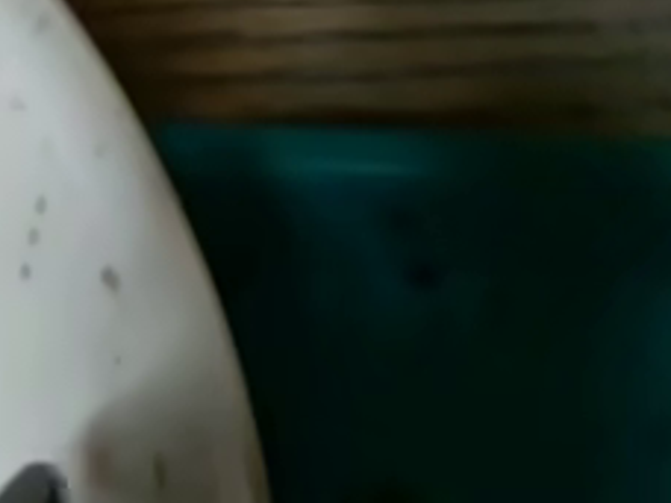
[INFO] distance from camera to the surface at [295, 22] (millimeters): 110
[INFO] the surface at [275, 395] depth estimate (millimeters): 112
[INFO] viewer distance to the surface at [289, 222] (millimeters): 108
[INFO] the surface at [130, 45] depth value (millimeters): 113
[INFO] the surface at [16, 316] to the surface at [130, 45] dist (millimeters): 36
